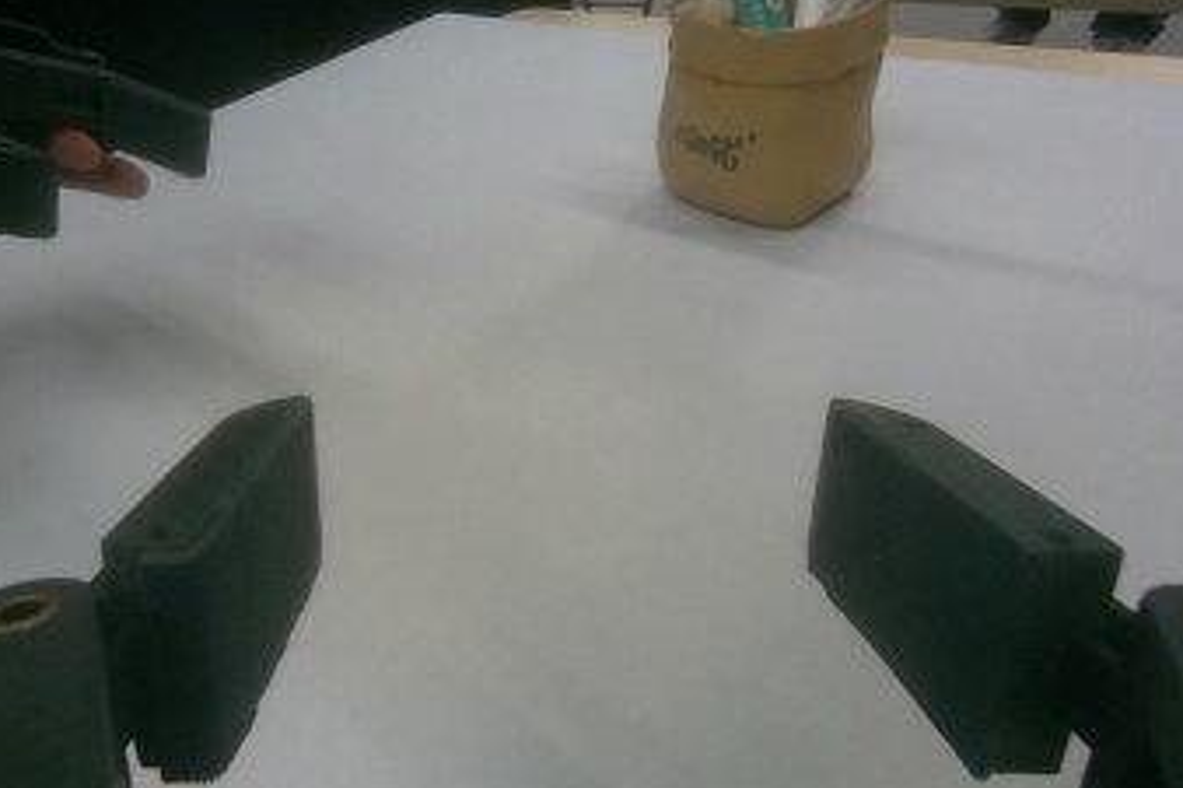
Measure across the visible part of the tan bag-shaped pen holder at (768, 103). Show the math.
Real span ≈ 7.5 cm
Opposite edges: (668, 87), (869, 115)
Span in the image = √((869 − 668)² + (115 − 87)²) = 203 px
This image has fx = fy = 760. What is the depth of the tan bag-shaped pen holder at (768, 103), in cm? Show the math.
Distance from the camera = focal length × real span / span in the image = 760 × 7.5 / 203 = 28.1 cm
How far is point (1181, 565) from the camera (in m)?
0.171
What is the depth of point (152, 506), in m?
0.077
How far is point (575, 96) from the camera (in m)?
0.455
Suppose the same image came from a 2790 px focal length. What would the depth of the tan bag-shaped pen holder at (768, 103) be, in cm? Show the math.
Distance from the camera = focal length × real span / span in the image = 2790 × 7.5 / 203 = 103.1 cm
